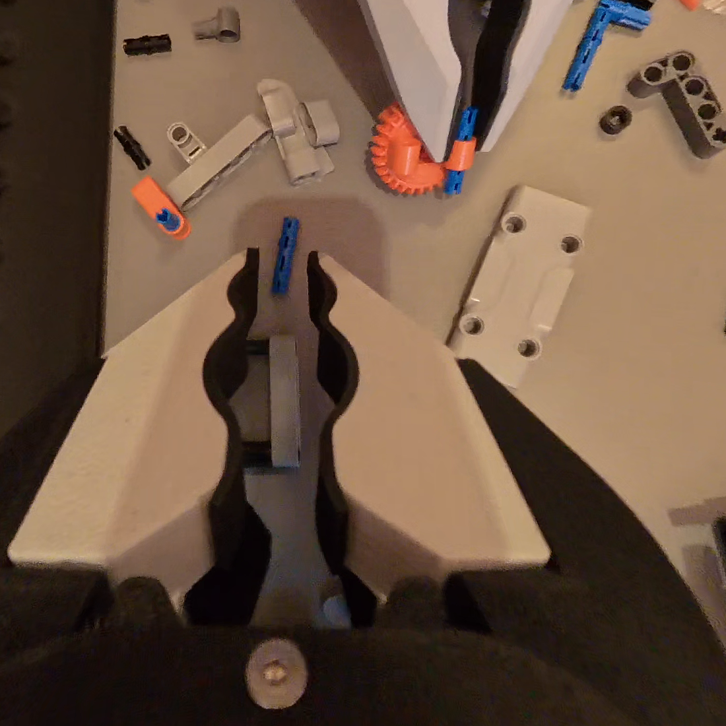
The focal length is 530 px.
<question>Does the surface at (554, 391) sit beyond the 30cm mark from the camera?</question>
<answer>no</answer>
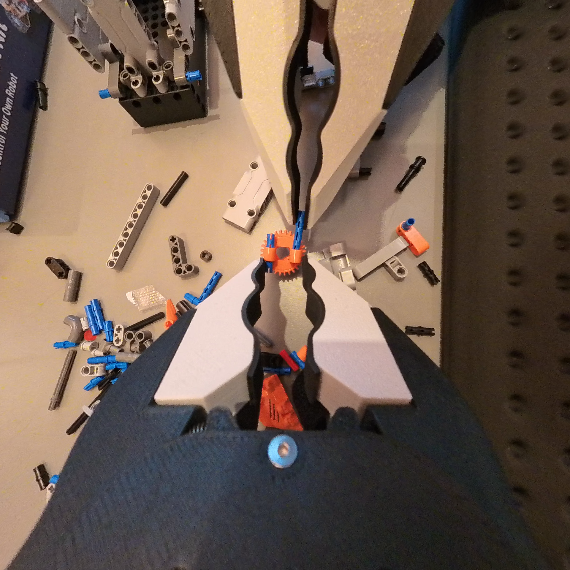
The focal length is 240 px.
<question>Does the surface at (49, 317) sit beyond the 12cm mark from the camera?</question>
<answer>yes</answer>
